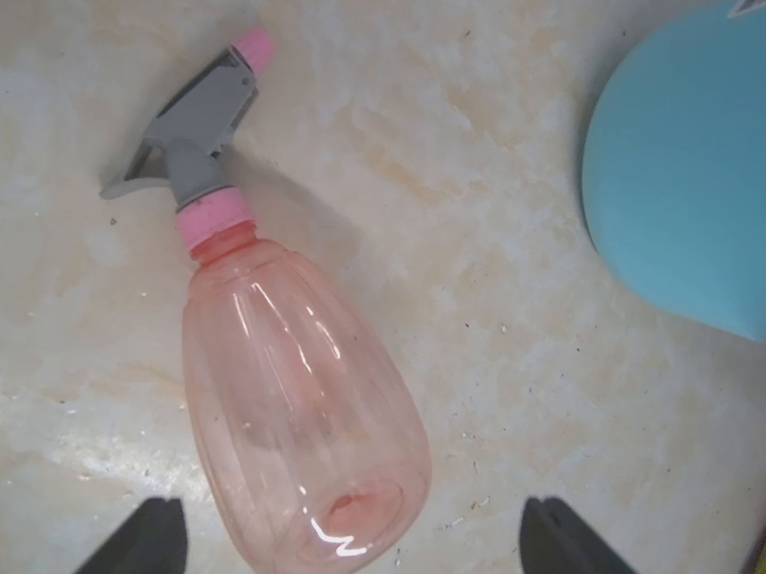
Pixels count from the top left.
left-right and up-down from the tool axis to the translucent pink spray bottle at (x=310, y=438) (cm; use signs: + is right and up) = (-0.9, -4.6)
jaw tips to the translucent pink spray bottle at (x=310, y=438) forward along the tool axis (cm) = 5.6
